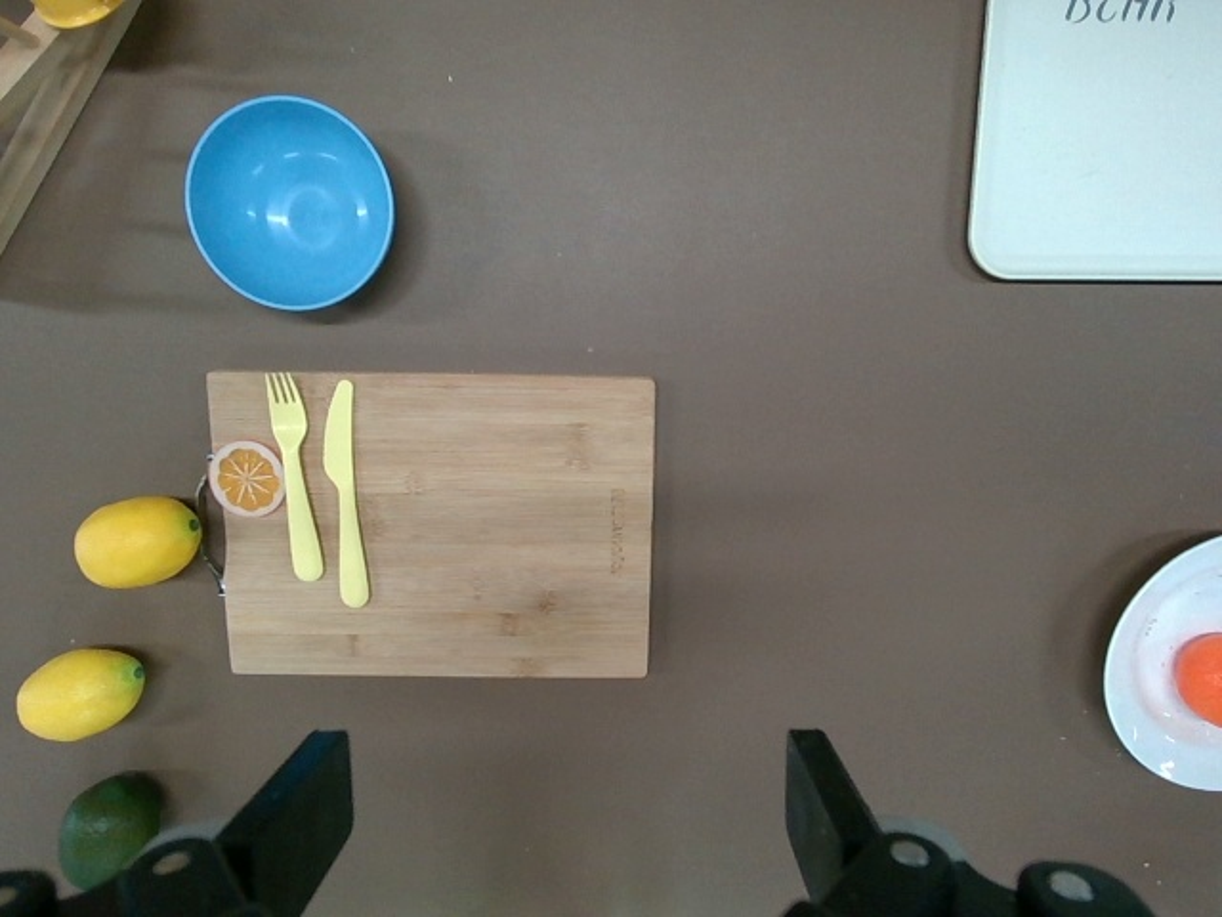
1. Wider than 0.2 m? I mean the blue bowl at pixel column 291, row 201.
no
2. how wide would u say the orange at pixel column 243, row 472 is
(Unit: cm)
5.6 cm
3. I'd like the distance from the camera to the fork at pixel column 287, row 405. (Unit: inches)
21.3 in
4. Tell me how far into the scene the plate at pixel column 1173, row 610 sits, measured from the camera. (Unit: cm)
59.6 cm
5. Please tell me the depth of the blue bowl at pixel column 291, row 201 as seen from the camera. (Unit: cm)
52.4 cm
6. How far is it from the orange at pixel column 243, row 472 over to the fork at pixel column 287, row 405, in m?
0.062 m
